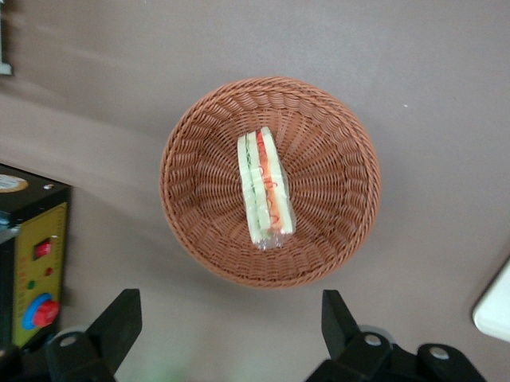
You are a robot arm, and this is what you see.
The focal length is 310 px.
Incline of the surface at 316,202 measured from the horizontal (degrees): 5
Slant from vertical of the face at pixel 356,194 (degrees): 26
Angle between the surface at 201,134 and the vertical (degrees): 29
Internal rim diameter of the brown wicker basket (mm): 273
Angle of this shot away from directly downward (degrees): 19
